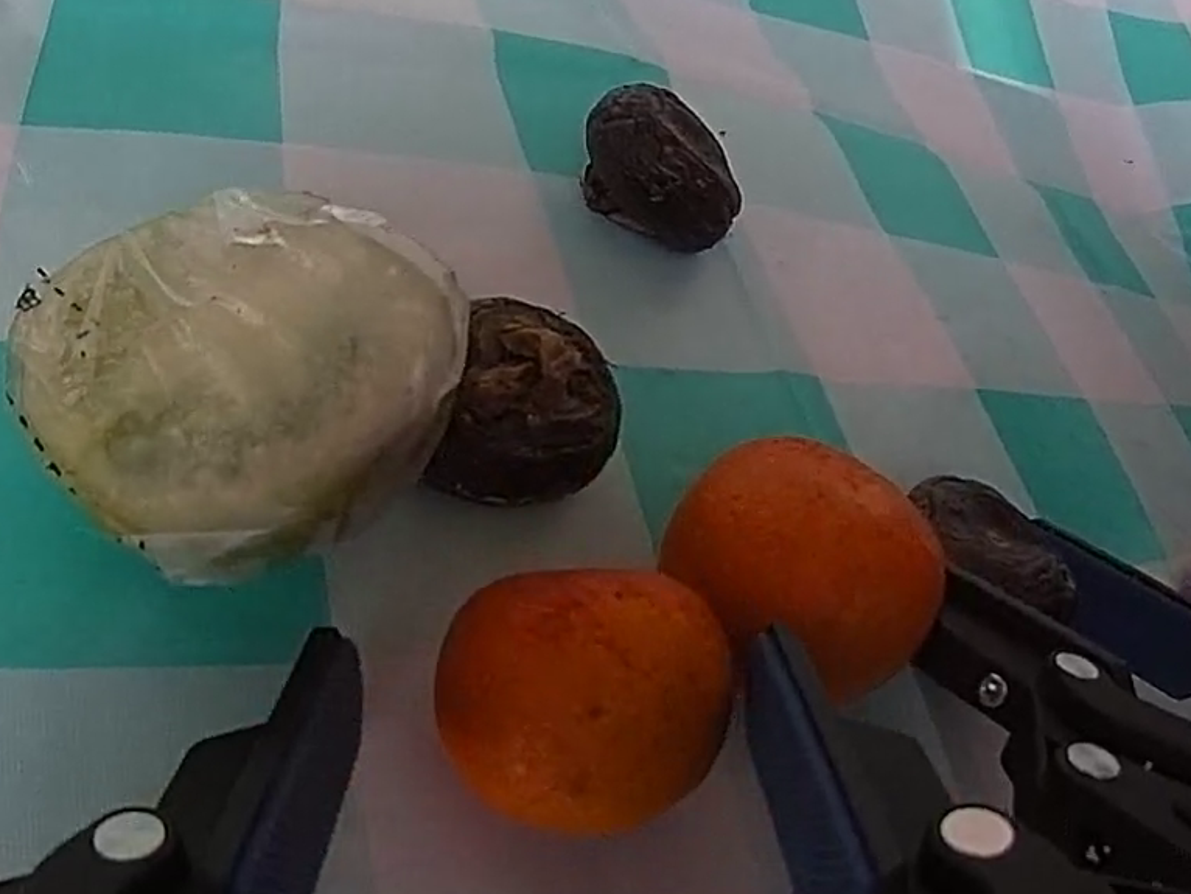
Operator: Pretend the robot grabs the dark round fruit at (989, 541) and brings it to the orange fruit at (582, 695). Does the gripper carry it left or right in the frame?
Robot: Left
Operator: The dark round fruit at (989, 541) stays put; if you carried the small dark fruit at (540, 408) there, would you move it right or left across the image?
Robot: Right
Operator: Does the orange fruit at (582, 695) span more than 2 centimetres in width?
Robot: Yes
Operator: In this photo, which way must the small dark fruit at (540, 408) travel vertically to reach the orange fruit at (582, 695): up or down?
Robot: Down
Operator: to bring the dark round fruit at (989, 541) to the orange fruit at (582, 695), closer to camera or farther from camera?
Robot: Closer
